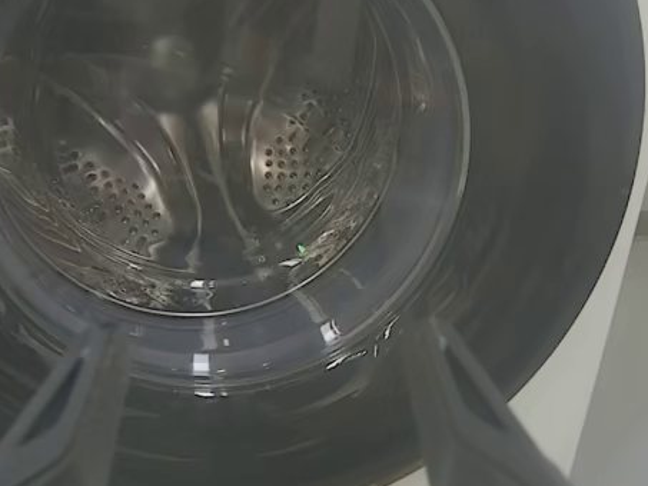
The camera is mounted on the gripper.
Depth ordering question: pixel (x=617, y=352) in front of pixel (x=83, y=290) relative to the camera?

no

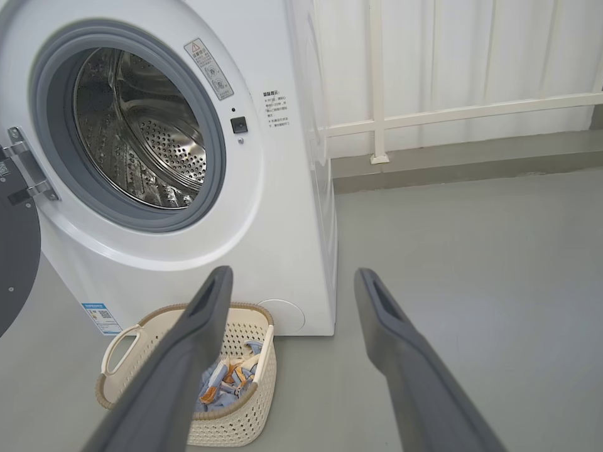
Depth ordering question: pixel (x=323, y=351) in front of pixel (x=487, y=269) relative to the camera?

yes

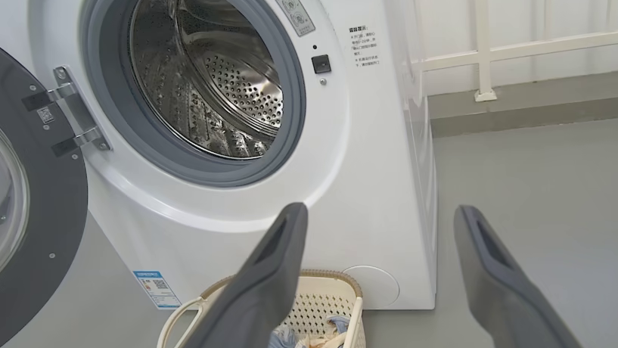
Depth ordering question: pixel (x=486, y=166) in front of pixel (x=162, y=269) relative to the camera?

no

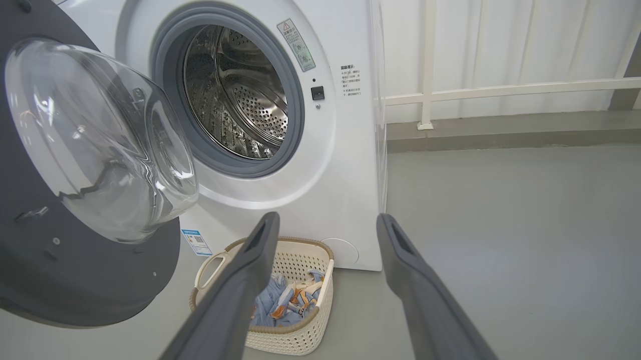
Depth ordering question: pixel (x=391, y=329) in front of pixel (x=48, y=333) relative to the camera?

yes

